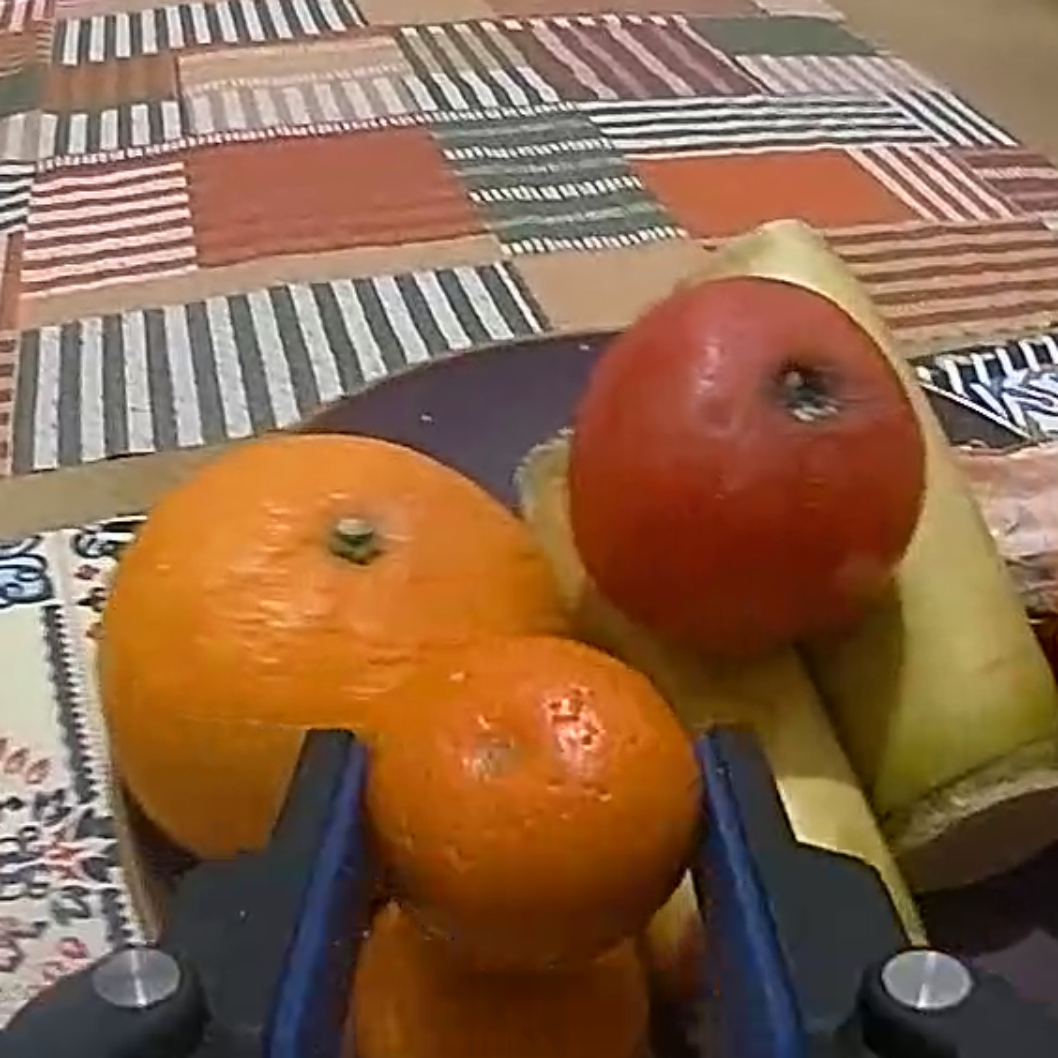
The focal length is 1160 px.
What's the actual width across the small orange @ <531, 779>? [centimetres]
Around 3.1 centimetres, I'd say.

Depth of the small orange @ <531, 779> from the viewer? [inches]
It's about 4.0 inches away.

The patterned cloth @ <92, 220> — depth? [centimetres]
69.6 centimetres from the camera.

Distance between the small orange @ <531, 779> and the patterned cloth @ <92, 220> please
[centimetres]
Around 68.8 centimetres.

